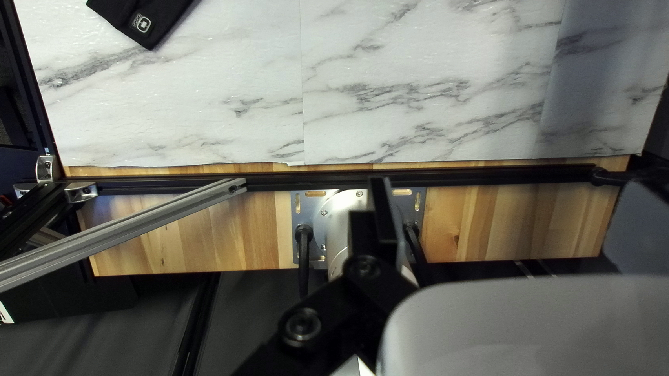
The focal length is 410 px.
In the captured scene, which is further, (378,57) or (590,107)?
(590,107)

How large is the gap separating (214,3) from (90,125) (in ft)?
0.701

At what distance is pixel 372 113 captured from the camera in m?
0.518

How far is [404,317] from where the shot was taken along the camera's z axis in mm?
76

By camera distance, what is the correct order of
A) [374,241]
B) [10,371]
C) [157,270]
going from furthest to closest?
1. [10,371]
2. [157,270]
3. [374,241]

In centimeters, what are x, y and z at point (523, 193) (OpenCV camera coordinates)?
(26.7, 0.7, 58.9)

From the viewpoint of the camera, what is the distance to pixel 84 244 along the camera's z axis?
1.346ft

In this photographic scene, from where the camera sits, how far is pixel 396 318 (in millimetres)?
77

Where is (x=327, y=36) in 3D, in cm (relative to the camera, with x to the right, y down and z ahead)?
(-0.9, -17.4, 47.5)

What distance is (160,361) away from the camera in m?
0.838

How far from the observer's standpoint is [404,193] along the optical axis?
571mm

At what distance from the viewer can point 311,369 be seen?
92 mm

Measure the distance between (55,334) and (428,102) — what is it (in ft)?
3.062

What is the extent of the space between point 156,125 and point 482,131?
16.24 inches

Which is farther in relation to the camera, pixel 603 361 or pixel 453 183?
pixel 453 183

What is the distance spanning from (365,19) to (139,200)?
36.6 cm

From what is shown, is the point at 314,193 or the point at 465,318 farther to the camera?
the point at 314,193

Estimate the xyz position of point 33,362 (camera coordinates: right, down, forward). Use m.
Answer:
(-0.620, 0.360, 0.843)

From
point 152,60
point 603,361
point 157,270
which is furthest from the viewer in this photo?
point 157,270

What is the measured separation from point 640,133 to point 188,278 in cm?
97.4

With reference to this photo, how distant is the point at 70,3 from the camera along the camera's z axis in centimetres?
44.1

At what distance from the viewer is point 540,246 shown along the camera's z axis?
63.3 cm

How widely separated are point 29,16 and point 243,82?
9.27 inches
